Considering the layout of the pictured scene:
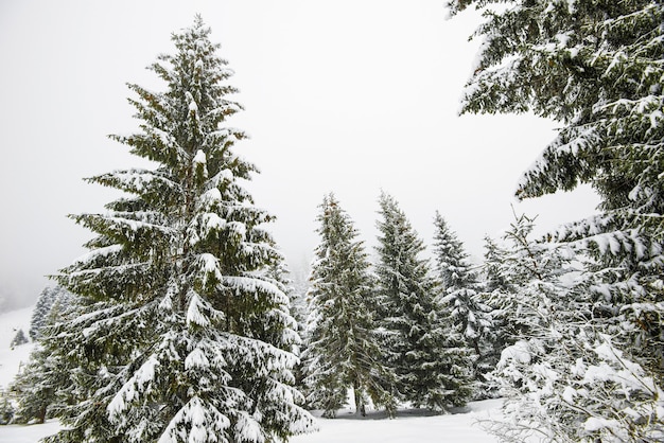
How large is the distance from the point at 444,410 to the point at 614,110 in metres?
15.2

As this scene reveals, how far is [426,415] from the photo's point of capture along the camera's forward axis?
51.8 feet

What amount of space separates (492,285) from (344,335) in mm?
11736

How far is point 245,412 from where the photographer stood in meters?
7.00

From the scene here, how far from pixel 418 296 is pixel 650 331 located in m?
12.9

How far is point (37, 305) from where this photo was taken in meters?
62.6

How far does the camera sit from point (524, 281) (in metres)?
6.00

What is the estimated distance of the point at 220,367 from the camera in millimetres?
6574

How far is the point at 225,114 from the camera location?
9547 millimetres

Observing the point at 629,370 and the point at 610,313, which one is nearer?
the point at 629,370

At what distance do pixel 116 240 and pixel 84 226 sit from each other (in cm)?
68

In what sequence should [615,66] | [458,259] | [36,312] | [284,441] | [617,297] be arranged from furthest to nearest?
[36,312] > [458,259] > [284,441] > [617,297] > [615,66]

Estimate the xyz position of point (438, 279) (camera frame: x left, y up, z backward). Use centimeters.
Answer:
(-624, -338, -1838)

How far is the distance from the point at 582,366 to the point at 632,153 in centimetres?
307

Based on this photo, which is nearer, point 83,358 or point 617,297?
point 617,297

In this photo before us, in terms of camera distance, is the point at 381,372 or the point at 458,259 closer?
the point at 381,372

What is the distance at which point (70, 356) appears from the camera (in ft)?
21.2

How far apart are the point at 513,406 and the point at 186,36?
11.8 meters

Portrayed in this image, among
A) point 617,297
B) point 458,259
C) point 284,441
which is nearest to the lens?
point 617,297

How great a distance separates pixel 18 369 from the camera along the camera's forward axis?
144 feet

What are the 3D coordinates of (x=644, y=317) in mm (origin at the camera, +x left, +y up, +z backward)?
(-4585, -1409, -4609)

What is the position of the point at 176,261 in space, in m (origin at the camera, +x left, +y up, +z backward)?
(3.92, -1.00, -7.91)

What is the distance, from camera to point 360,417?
17.6 m
